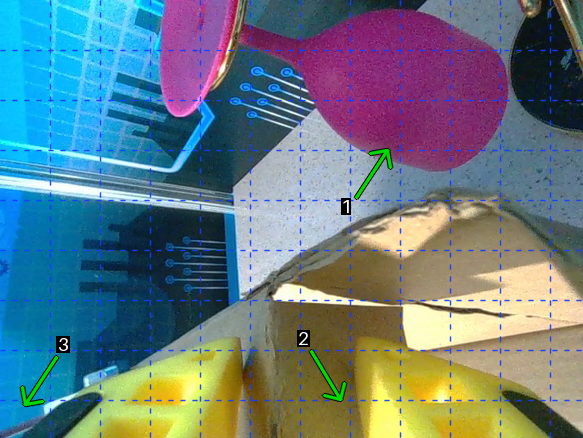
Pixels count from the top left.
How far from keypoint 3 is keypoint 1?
around 0.708 m
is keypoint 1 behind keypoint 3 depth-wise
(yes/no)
no
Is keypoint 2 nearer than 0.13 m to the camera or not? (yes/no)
yes
